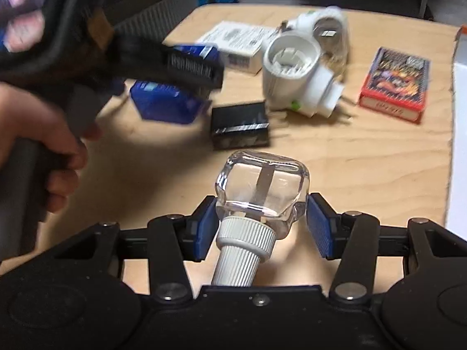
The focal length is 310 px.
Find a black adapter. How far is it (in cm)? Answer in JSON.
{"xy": [241, 126], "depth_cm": 22.8}
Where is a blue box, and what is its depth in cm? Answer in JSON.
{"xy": [166, 101], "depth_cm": 25.0}
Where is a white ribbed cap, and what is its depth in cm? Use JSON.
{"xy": [245, 239], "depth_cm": 11.1}
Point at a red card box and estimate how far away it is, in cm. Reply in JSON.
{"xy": [396, 83], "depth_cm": 25.3}
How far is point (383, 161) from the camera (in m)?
0.22
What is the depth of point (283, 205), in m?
0.13
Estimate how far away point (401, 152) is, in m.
0.22
